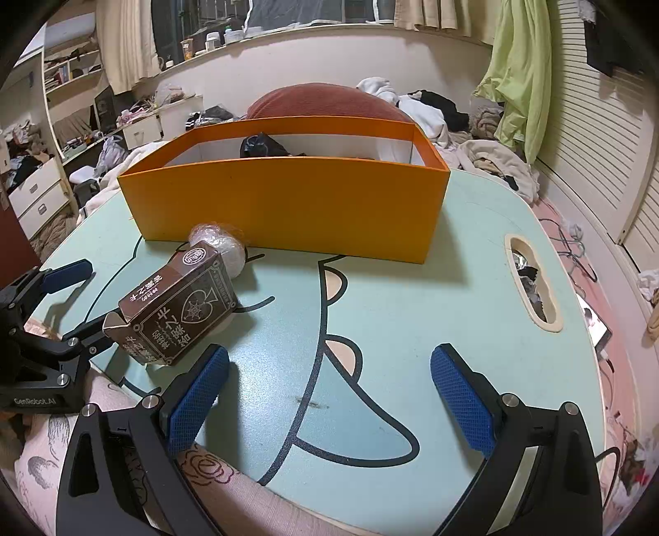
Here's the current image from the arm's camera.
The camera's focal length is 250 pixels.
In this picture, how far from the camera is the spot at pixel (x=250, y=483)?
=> 6.7 cm
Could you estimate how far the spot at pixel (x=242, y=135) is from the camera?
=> 23.2 cm
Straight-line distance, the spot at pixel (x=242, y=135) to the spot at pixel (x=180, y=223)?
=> 13.3 cm
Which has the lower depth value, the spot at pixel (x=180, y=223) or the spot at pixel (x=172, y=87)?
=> the spot at pixel (x=180, y=223)
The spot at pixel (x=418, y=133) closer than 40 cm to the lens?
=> yes
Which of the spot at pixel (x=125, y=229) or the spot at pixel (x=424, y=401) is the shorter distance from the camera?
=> the spot at pixel (x=424, y=401)
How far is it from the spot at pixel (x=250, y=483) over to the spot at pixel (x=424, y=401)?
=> 7.6 cm
